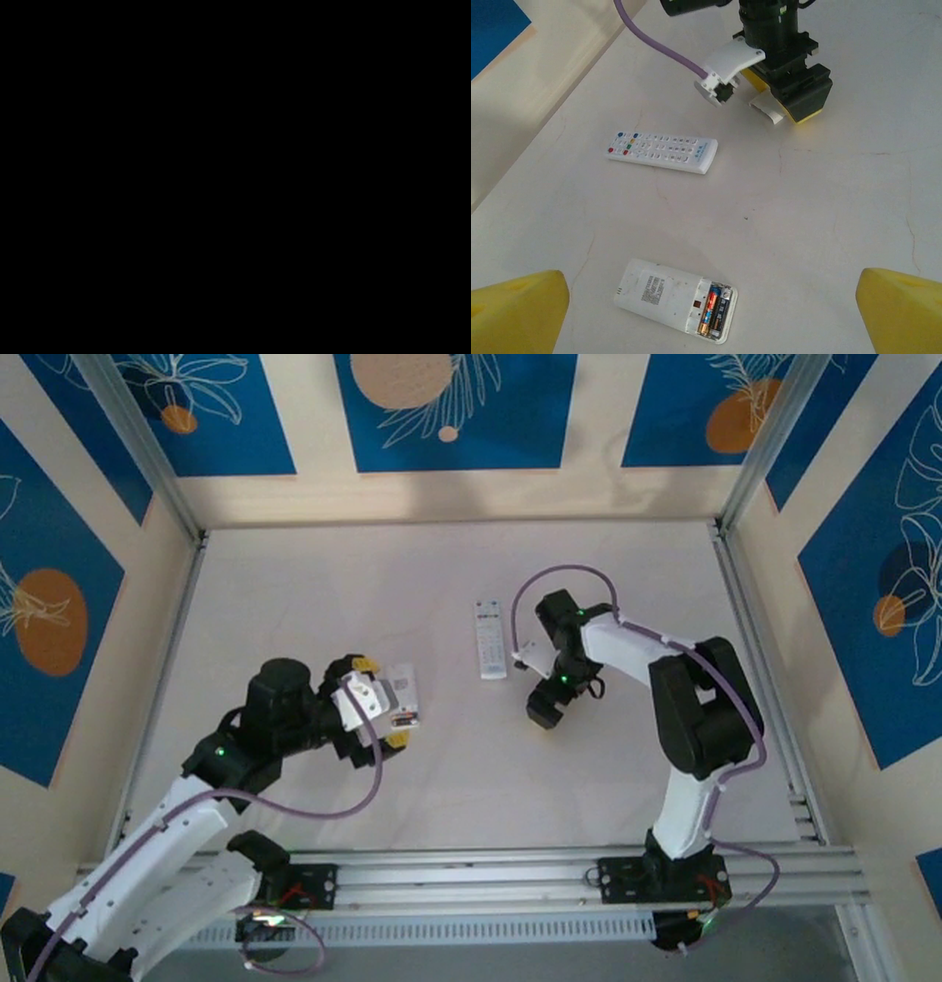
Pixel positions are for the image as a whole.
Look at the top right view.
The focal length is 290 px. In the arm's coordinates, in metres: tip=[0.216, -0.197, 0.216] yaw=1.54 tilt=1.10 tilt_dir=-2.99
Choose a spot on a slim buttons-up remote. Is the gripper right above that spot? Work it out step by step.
Slim buttons-up remote: pixel (661, 151)
Spot straight below the gripper: (789, 345)
Gap right in the picture: about -0.130 m
Gap up in the picture: about 0.232 m
Picture right, in the arm's axes = (cos(yaw), sin(yaw)) = (cos(1.54), sin(1.54)) = (0.031, 1.000)
Picture up, in the arm's axes = (-sin(yaw), cos(yaw)) = (-1.000, 0.031)
Move = gap right * picture right + gap up * picture up = -0.130 * (0.031, 1.000) + 0.232 * (-1.000, 0.031) = (-0.236, -0.123) m
Target = tip + move = (0.216, -0.197) + (-0.236, -0.123) = (-0.020, -0.320) m
Distance to move = sqrt((-0.236)^2 + (-0.123)^2) = 0.266 m
Lined up (within 0.02 m)? 0.266 >= 0.02, so no
